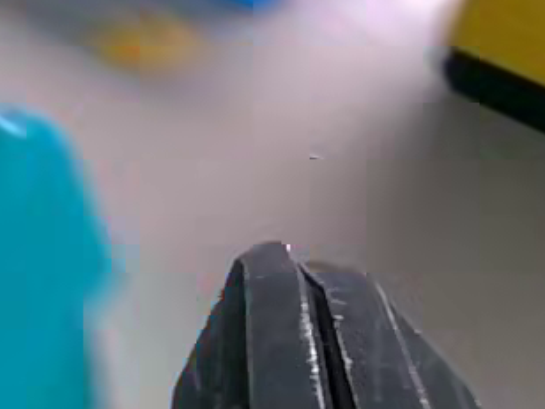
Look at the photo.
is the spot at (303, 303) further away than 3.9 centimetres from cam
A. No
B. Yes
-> B
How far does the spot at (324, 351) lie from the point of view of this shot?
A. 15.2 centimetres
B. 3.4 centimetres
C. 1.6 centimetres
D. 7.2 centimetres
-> D
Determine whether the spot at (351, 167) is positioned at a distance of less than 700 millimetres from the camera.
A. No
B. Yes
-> B
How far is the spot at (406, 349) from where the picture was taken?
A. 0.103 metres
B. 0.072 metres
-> B
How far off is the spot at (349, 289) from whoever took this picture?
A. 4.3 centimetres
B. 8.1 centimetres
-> B
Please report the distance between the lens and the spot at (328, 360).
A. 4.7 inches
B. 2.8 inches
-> B
